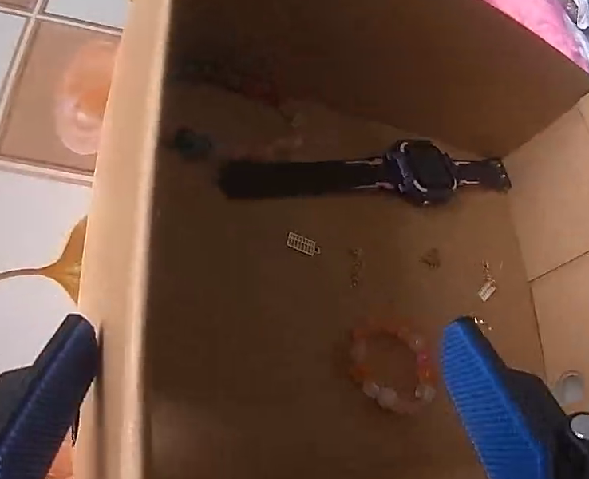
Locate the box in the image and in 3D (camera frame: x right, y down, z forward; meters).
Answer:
[343,29], at (0.026, -0.106, 0.234)

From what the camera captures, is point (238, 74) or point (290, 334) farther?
point (238, 74)

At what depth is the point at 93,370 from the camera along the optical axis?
0.101m

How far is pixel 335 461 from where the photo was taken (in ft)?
0.665

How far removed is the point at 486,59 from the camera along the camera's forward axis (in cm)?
25.7

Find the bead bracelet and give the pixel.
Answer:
[389, 367]

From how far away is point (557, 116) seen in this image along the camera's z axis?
308 mm

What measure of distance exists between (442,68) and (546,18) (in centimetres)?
38.6

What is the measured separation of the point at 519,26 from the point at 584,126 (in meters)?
0.099

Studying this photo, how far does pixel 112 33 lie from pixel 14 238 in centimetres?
13.0

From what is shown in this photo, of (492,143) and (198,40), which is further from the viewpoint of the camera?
(492,143)

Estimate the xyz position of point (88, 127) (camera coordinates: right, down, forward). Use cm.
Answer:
(-9.6, -5.1, 20.9)

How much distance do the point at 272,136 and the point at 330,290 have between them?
0.282 ft

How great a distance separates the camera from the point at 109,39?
9.24 inches

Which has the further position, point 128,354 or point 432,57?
point 432,57

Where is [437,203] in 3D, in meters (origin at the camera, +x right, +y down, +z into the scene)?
(0.092, -0.022, 0.304)

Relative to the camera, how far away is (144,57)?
4.79 inches

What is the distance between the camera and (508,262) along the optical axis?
12.60 inches

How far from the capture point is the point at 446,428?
0.240 meters
